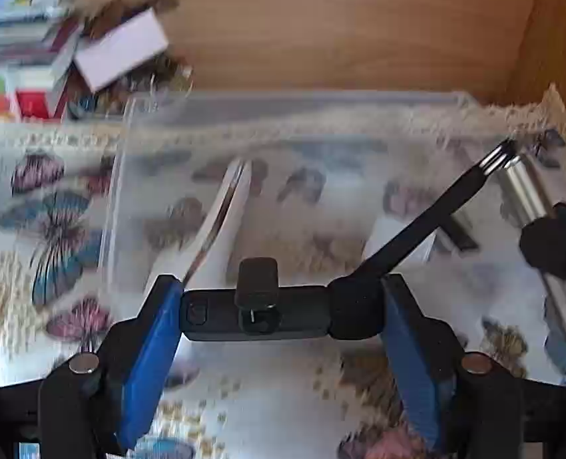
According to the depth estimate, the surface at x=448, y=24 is 391 millimetres from the camera.
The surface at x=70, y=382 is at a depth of 70 millimetres.
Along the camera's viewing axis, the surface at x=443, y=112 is 381 millimetres out.
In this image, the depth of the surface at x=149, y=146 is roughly 297 millimetres.
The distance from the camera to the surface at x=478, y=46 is 417 millimetres.
